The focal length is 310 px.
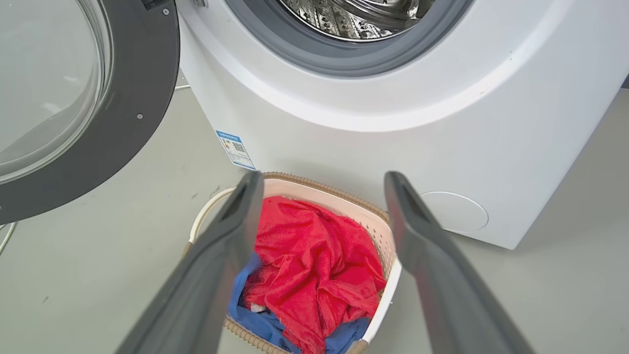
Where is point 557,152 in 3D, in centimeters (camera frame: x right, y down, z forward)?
(28.1, -2.8, 34.3)

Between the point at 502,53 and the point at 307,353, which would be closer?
the point at 502,53

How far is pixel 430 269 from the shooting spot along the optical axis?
0.08m

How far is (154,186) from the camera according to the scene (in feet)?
2.64

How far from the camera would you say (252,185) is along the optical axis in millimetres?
102

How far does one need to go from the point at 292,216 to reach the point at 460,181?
0.900ft

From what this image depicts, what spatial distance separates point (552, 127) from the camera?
0.32 m

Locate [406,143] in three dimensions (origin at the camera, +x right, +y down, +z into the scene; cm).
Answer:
(13.1, -4.9, 43.6)

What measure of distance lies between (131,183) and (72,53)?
554 millimetres

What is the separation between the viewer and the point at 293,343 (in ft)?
1.44

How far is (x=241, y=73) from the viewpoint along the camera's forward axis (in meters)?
0.50

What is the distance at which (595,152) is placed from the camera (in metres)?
0.65

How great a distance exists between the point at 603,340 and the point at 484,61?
461 mm

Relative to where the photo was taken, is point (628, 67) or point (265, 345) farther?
point (265, 345)

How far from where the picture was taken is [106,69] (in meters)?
0.38

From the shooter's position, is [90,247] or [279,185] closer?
[279,185]

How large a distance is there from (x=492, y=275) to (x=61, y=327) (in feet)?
2.68

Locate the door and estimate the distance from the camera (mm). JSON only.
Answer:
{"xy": [134, 98], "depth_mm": 416}
